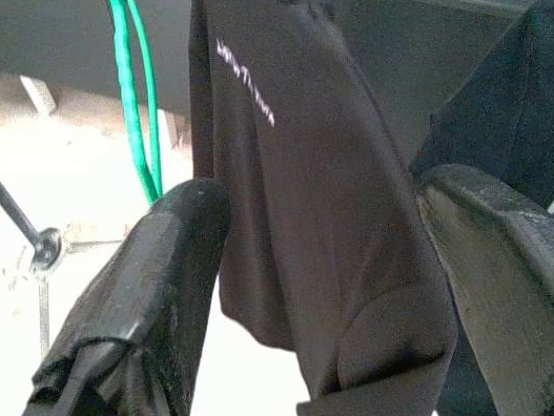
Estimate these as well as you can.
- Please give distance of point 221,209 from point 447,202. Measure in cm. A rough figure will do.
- 5 cm
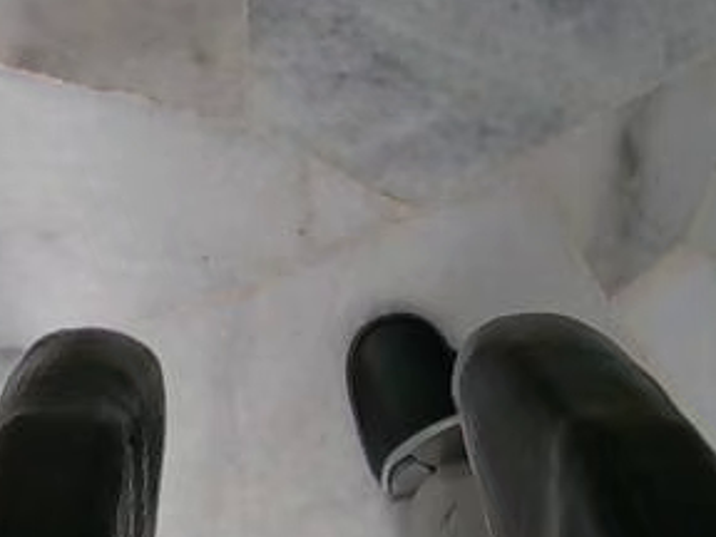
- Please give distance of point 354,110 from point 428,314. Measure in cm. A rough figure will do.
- 13 cm
